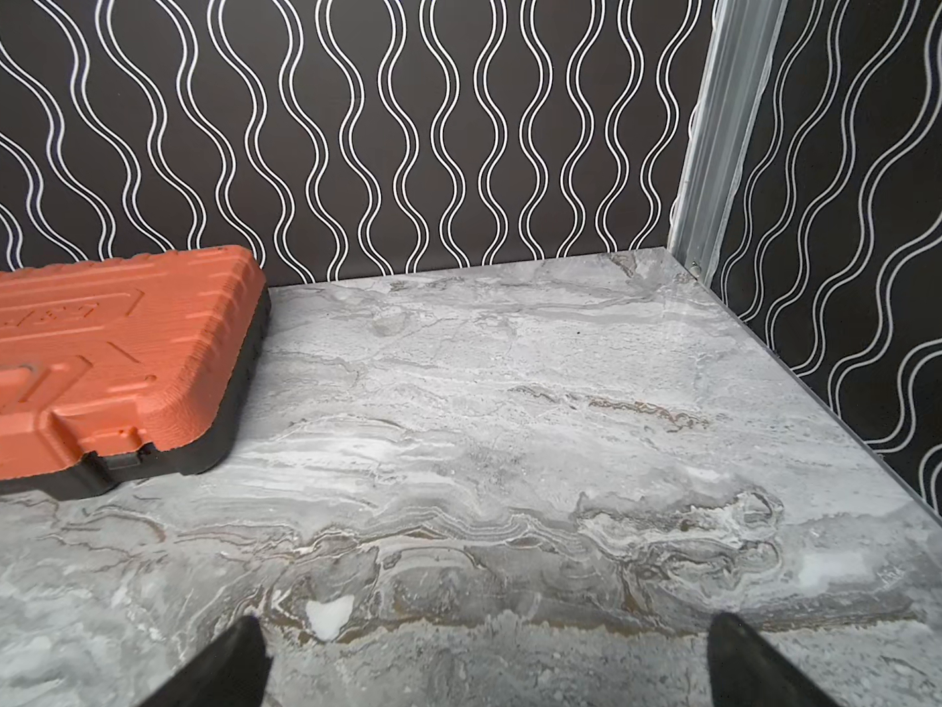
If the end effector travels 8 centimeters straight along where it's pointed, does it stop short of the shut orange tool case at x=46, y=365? Yes.
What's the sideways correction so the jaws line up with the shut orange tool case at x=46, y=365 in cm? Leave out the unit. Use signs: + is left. 24.2
